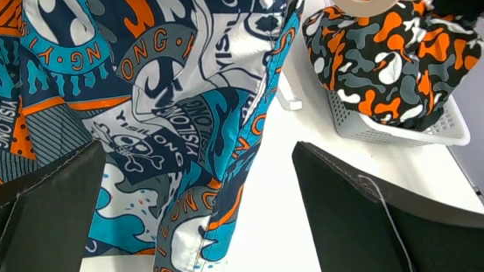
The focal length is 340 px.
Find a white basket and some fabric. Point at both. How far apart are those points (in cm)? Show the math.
White basket: pixel (353, 125), depth ≈ 61.4 cm
Fabric: pixel (395, 64), depth ≈ 57.1 cm
Offset in the image plane ≈ 11.8 cm
Depth offset = 61.4 − 57.1 = 4.3 cm
Distance = √(offset in the image plane² + depth offset²) = √(11.8² + 4.3²) = 12.6 cm
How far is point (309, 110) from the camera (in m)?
0.674
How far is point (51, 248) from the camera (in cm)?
9.7
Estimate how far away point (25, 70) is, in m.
0.397
